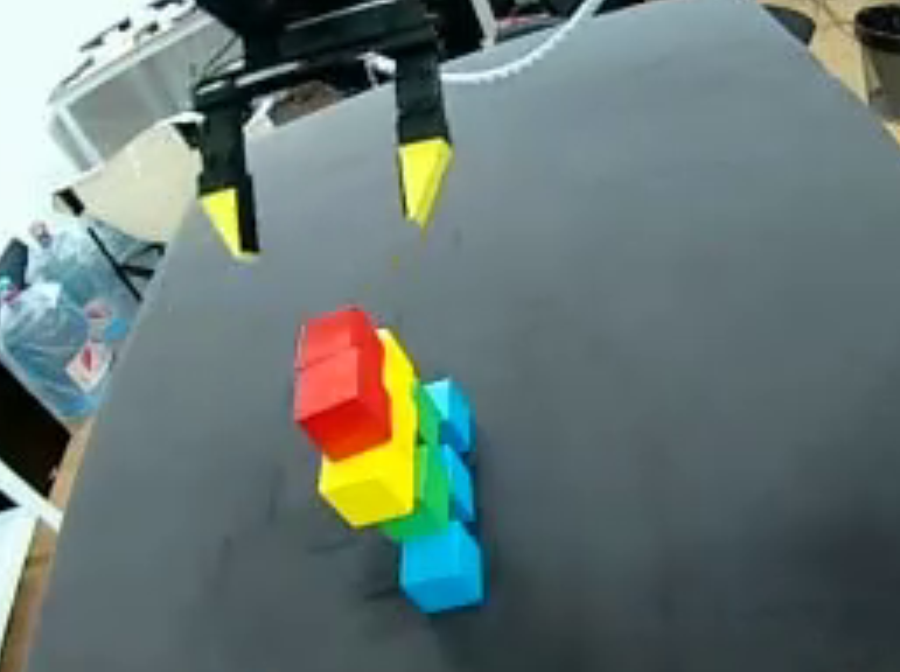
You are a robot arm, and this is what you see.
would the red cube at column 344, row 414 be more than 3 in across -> No.
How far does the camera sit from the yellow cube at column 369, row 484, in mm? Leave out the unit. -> 299
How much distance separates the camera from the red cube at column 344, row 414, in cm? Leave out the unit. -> 29.0
